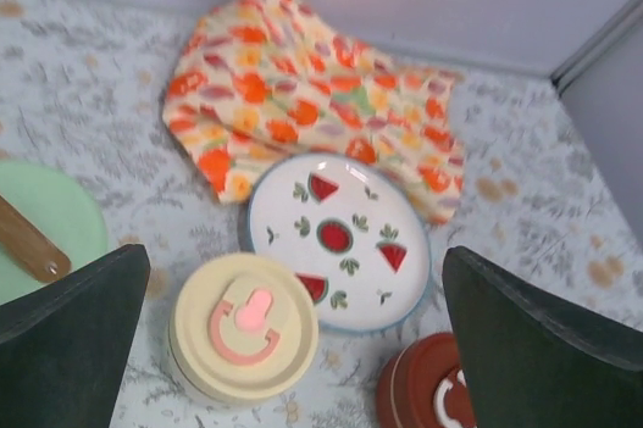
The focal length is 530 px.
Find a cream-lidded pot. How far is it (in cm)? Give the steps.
Pixel: (242, 323)
Edge pixels: (242, 254), (242, 405)
Apparent span = 405 - 254 = 151 px
Real span ~ 11.7 cm
Distance = focal length * real span / apparent span = 530 * 11.7 / 151 = 41.1 cm
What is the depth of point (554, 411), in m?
0.086
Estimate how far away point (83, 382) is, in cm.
10.6
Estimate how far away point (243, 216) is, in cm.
53.1
